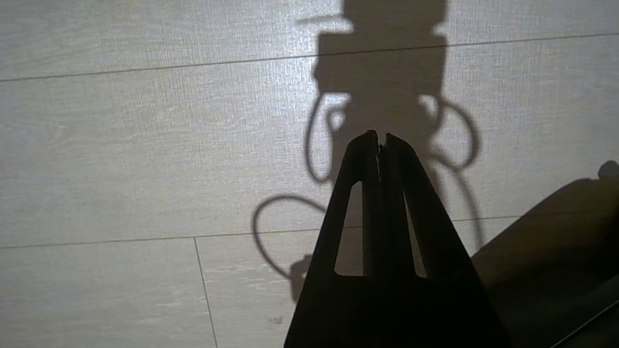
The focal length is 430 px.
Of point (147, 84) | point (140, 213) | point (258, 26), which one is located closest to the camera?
point (258, 26)

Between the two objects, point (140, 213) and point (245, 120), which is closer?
point (245, 120)

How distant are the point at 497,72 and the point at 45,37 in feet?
1.539

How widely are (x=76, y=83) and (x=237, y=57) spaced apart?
0.176 m

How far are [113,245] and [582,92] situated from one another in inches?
22.07

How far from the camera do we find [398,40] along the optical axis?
16.90 inches

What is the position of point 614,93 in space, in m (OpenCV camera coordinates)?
(0.321, -0.085, 0.426)

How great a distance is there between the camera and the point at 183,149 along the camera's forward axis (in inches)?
19.11

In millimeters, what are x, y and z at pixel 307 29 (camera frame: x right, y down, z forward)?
(-2, -147, 433)

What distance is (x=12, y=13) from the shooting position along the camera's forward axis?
0.455m

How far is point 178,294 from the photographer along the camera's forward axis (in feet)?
1.805

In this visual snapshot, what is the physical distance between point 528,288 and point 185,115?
427mm

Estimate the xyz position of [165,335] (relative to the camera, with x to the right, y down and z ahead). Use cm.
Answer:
(-18.5, 20.9, 57.4)

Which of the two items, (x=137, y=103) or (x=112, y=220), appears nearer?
(x=137, y=103)

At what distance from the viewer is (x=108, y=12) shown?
446 millimetres

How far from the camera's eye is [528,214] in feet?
1.566

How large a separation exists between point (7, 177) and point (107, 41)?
0.209m

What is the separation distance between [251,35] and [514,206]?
0.345 metres

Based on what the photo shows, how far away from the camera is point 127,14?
444 mm

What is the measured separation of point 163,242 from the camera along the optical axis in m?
0.527

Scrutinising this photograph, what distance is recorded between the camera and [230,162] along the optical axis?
0.486 meters

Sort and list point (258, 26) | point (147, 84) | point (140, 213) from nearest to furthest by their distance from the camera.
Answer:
1. point (258, 26)
2. point (147, 84)
3. point (140, 213)

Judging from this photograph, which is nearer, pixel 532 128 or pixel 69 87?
pixel 532 128
